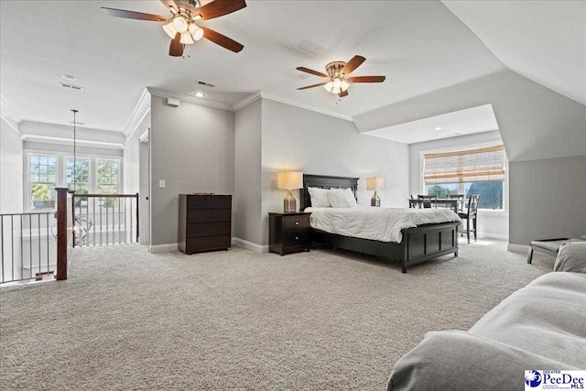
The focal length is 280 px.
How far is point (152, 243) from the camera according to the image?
4.57m

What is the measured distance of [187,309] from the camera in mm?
2309

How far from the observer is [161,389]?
1.35m

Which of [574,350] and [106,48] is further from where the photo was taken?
[106,48]

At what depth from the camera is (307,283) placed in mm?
2980

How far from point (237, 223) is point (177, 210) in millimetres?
1119

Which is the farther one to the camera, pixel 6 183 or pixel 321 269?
pixel 6 183

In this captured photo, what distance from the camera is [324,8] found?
8.58ft

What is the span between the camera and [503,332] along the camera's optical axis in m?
0.88

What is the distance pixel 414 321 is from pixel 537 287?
0.95 m

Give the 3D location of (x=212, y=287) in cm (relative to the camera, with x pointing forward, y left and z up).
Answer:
(286, 83, -95)

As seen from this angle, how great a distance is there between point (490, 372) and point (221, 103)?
17.8 ft

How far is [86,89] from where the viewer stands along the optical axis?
4.61 m

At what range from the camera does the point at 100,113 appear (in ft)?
19.6

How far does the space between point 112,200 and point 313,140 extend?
21.6 feet

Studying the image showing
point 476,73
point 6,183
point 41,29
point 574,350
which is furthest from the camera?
point 6,183

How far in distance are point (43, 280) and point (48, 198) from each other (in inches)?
238

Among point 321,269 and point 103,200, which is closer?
point 321,269

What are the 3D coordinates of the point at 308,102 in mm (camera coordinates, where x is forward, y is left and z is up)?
(5188, -285, 1761)

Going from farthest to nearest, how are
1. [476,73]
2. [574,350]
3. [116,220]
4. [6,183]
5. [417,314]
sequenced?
1. [116,220]
2. [6,183]
3. [476,73]
4. [417,314]
5. [574,350]

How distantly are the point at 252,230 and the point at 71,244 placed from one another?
118 inches

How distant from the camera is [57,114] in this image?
242 inches

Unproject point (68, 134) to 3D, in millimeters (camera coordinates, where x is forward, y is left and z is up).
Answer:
(7133, 5829, 1591)
